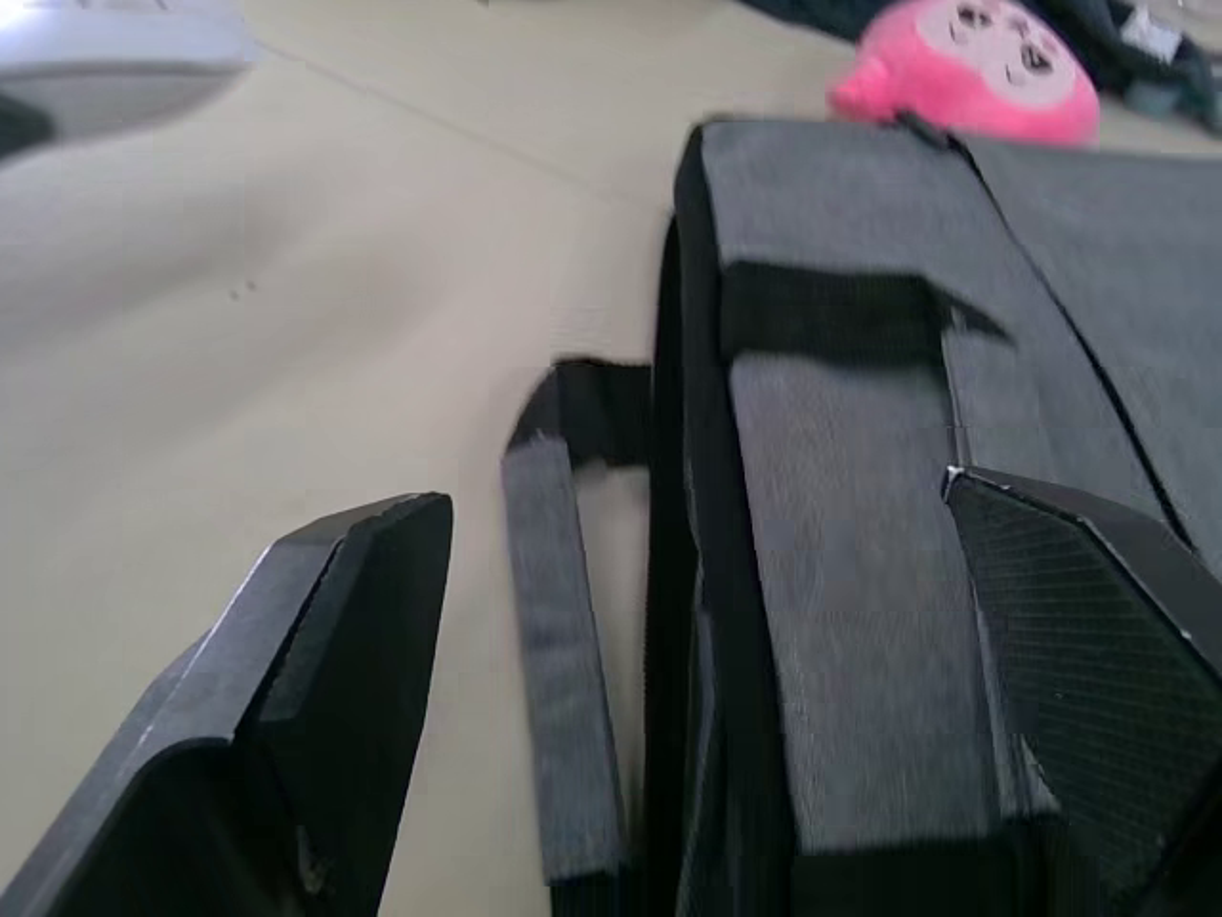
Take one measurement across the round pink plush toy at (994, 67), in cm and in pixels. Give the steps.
Physical span ≈ 8.9 cm
Endpoints: (859, 52), (1086, 78)
Span in pixels = √((1086 − 859)² + (78 − 52)²) = 228 px
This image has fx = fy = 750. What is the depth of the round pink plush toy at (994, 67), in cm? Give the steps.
Depth = focal length × physical span ÷ span in pixels = 750 × 8.9 ÷ 228 = 29.3 cm
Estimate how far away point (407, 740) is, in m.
0.08
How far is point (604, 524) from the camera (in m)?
0.18
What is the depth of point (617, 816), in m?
0.14
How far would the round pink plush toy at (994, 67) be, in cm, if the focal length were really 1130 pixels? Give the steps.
Depth = focal length × physical span ÷ span in pixels = 1130 × 8.9 ÷ 228 = 44.1 cm
